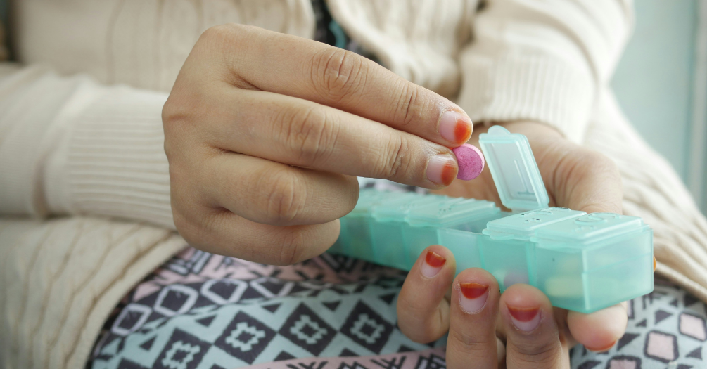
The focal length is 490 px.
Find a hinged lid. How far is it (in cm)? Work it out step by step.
Position in the image: (513, 169)
Edges: (491, 126), (534, 209)
Span in pixels = √((534 - 491)² + (209 - 126)²) = 93 px
Real span ≈ 3.2 cm
Distance from the camera = focal length × real span / span in pixels = 490 × 3.2 / 93 = 16.9 cm
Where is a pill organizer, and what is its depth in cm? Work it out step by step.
Position in the image: (511, 236)
Edges: (355, 208), (652, 259)
Span in pixels = √((652 - 355)² + (259 - 208)²) = 301 px
Real span ≈ 9.1 cm
Distance from the camera = focal length × real span / span in pixels = 490 × 9.1 / 301 = 14.8 cm
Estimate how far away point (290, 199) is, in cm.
13.5
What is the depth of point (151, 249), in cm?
20.2
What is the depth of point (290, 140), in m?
0.13
